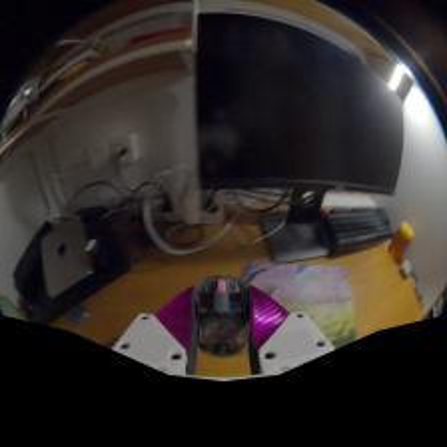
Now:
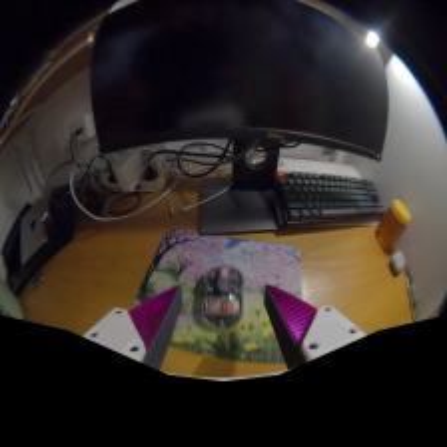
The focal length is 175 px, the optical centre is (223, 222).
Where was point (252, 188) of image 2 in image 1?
[303, 221]
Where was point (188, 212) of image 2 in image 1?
[256, 244]
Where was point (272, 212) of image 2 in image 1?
[321, 241]
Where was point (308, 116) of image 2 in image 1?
[358, 172]
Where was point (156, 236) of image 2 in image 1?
[233, 267]
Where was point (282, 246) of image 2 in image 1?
[333, 267]
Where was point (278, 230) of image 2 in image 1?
[328, 255]
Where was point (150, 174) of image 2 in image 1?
[212, 207]
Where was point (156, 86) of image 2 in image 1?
[270, 138]
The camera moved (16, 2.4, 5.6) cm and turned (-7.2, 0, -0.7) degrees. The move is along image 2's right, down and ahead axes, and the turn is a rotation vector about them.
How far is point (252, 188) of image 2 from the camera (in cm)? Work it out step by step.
Same point in image 1: (303, 221)
Lens distortion: too large to triangulate
Depth ≈ 41.0 cm
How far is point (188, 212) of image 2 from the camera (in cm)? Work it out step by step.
Same point in image 1: (256, 244)
Lens distortion: small
Without the rotation = (256, 244) rotated by (7.2, 0, 0.7) degrees = (256, 222)
Parallax in x = 256 − 188 = 68 px
Pixels from centre = 256 − 223 = 33 px
Depth = (focal length × move right − pixels from centre × move ahead) / parallax = (175 × 16 − 33 × 5.6) / 68 = (2800 − 184.8) / 68 = 2615.2 / 68 = 38.5 cm
